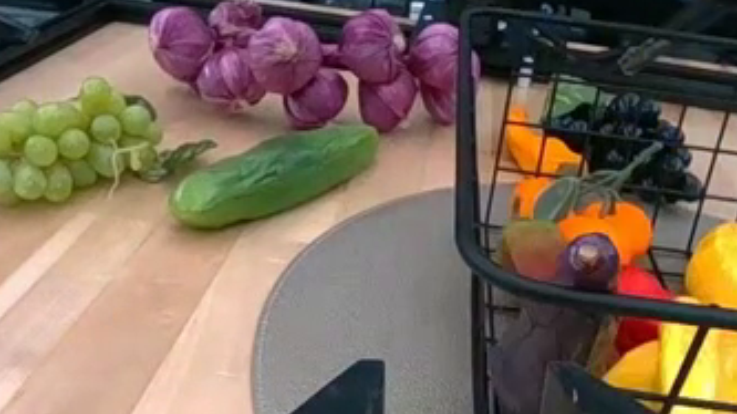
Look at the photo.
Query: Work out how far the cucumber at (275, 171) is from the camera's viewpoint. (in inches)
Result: 16.9 inches
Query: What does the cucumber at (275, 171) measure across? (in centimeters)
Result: 4.1 centimeters
